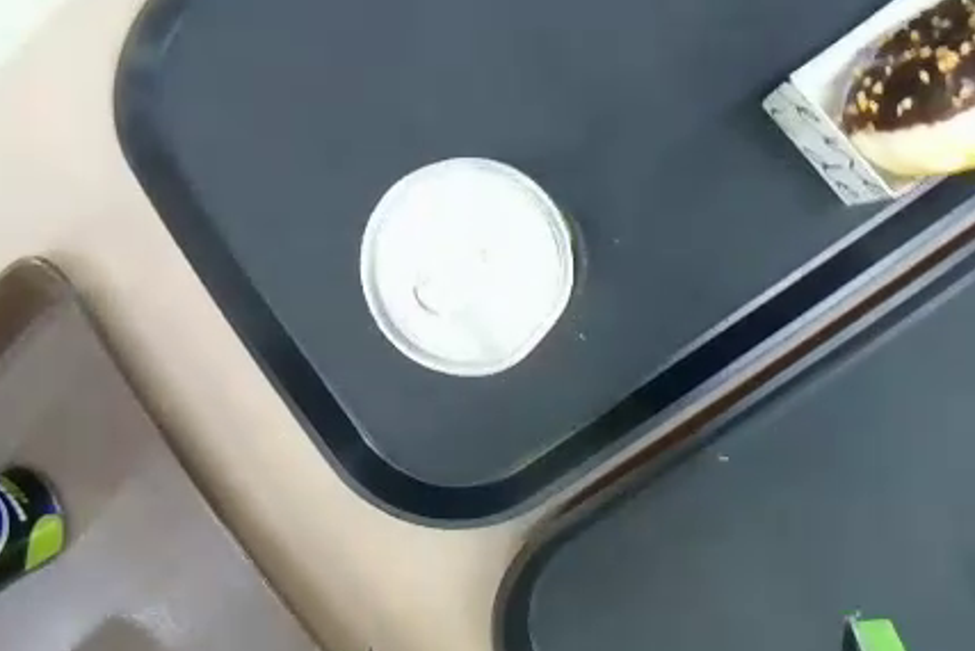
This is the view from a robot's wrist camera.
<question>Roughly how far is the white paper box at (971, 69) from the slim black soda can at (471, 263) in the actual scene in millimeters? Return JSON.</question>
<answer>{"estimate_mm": 152}</answer>
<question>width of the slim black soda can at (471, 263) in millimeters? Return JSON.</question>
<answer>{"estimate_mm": 52}</answer>
